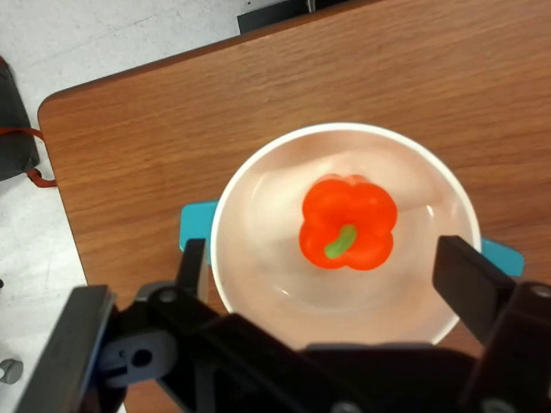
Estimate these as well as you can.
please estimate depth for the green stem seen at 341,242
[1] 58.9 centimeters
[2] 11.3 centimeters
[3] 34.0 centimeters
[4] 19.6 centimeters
[4]

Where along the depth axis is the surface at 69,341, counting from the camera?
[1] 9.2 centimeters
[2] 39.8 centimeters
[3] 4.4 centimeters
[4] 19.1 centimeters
[1]

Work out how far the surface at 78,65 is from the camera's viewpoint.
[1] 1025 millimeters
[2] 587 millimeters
[1]

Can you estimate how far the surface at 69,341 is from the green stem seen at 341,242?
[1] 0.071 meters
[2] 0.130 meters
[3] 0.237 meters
[2]

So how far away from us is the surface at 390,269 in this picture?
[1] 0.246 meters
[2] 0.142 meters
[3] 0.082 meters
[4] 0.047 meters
[1]

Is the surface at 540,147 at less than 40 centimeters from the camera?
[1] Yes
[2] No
[1]

